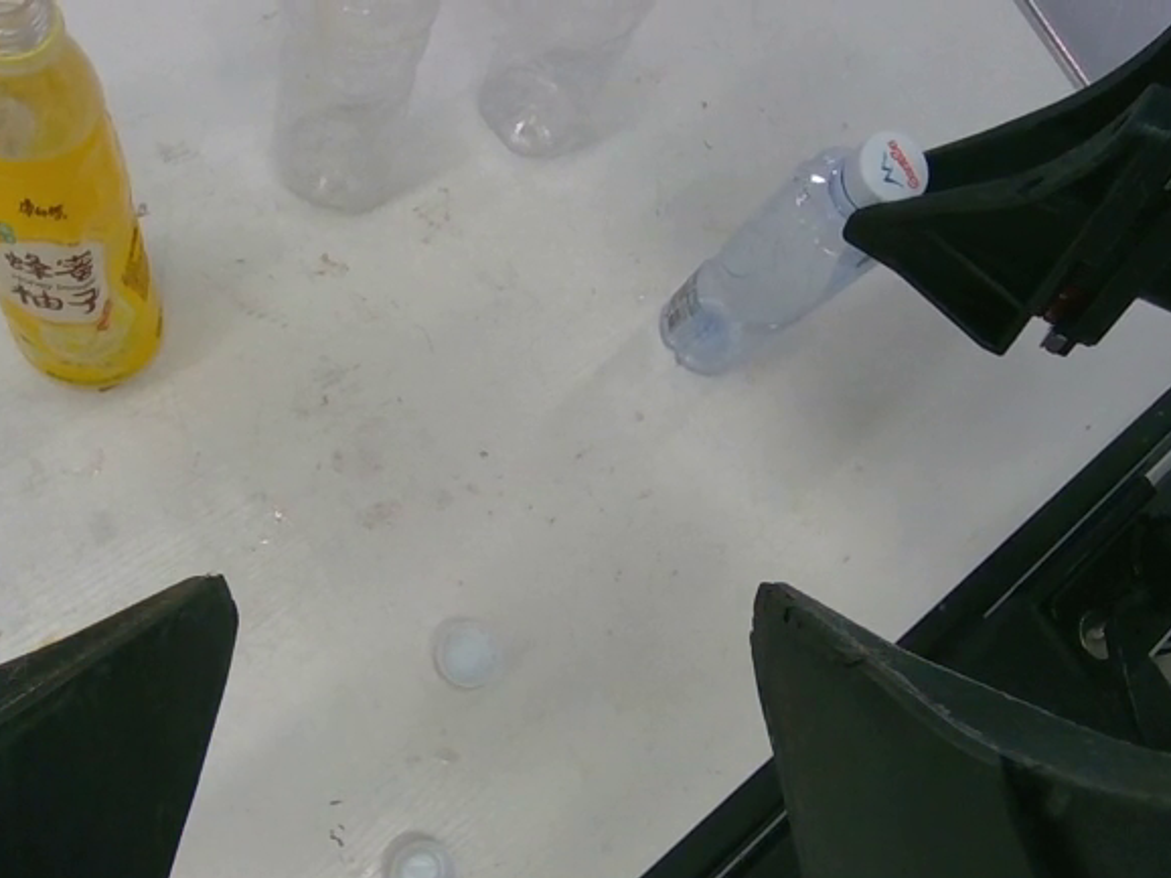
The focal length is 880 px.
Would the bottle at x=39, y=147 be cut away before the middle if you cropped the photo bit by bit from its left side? yes
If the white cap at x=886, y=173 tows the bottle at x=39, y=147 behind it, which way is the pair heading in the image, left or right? right
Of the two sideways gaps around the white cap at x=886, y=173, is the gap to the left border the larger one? yes
